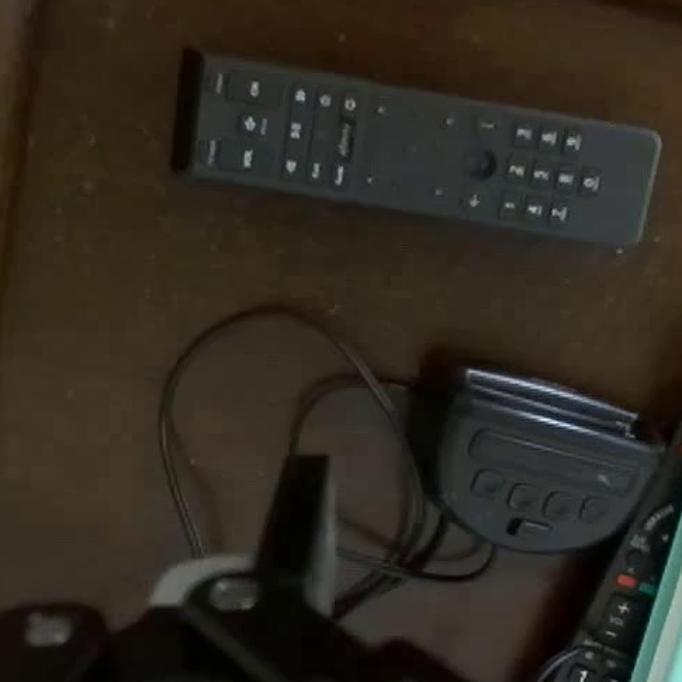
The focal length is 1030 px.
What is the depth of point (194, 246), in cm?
40.2
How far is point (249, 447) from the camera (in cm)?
42.9
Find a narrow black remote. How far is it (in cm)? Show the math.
Location: (305, 132)
Opposite edges: (181, 112), (650, 189)
Span in pixels = sqrt((650 - 181)^2 + (189 - 112)^2) = 475 px
True span ≈ 17.7 cm
Depth = focal length * true span / span in pixels = 1030 * 17.7 / 475 = 38.4 cm
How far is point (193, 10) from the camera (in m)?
0.377
